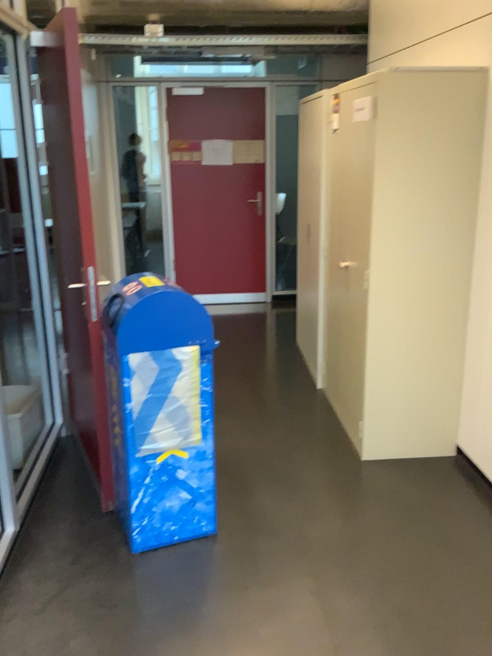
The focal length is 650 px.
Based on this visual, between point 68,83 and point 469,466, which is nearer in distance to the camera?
point 68,83

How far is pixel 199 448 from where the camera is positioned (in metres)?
2.64

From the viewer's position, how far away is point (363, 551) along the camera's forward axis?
8.61 ft

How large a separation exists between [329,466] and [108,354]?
134 centimetres

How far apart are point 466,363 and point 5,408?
2238 millimetres

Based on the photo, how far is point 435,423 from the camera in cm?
339

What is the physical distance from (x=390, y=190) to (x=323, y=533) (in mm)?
1579

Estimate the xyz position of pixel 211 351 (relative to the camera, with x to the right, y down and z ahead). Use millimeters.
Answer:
(-188, 127, 3537)

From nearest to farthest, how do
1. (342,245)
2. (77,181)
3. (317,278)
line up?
(77,181)
(342,245)
(317,278)

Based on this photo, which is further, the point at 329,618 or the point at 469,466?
the point at 469,466

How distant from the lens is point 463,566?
2.53 meters

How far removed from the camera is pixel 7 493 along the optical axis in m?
2.62

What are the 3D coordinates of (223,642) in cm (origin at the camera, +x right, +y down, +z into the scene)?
(-7, 105, 216)

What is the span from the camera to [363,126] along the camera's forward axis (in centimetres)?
313

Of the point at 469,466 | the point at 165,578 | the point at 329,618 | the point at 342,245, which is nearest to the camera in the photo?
the point at 329,618

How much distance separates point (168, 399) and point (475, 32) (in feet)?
7.12

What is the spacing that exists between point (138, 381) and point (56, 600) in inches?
33.0

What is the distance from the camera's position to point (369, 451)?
337cm

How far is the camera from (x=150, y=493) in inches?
104

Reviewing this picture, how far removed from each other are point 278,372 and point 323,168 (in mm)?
1517

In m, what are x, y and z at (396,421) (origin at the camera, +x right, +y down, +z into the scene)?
(0.78, 0.48, 3.35)

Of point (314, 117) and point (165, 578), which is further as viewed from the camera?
point (314, 117)

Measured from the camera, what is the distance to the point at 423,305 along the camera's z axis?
10.5 ft
